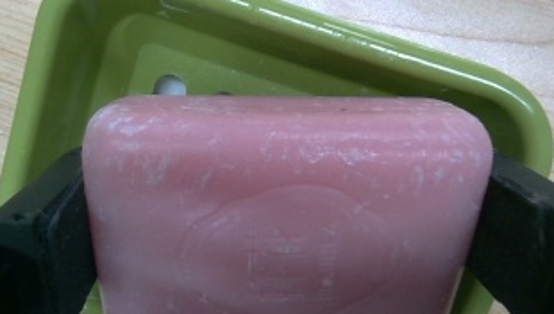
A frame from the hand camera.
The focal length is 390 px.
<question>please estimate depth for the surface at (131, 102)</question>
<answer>approximately 67 mm</answer>
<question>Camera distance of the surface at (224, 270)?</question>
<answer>approximately 70 mm</answer>
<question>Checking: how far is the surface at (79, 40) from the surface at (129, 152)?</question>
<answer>approximately 52 mm</answer>
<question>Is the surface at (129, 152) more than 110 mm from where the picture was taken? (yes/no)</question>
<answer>no</answer>
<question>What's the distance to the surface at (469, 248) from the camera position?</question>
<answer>approximately 79 mm</answer>
